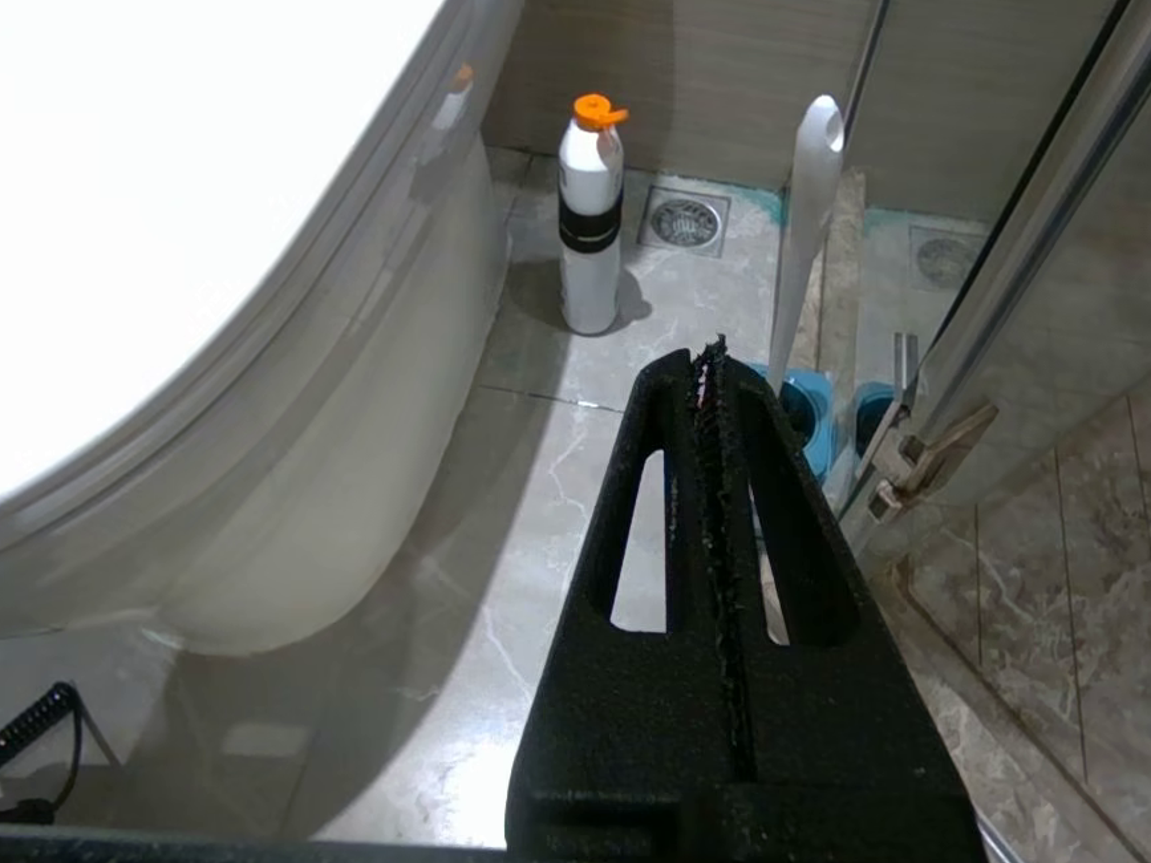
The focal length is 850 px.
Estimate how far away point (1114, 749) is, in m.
0.658
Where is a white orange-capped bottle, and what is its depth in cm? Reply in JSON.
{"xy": [588, 153], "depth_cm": 71.1}
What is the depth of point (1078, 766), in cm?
65.2
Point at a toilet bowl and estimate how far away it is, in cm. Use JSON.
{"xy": [134, 259], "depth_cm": 37.1}
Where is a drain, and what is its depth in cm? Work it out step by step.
Location: (683, 219)
Opposite edges: (651, 223), (718, 223)
Apparent size = 718 - 651 = 67 px
Actual size ~ 7.9 cm
Distance = focal length * actual size / apparent size = 850 * 7.9 / 67 = 100.2 cm
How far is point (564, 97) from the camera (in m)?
0.963
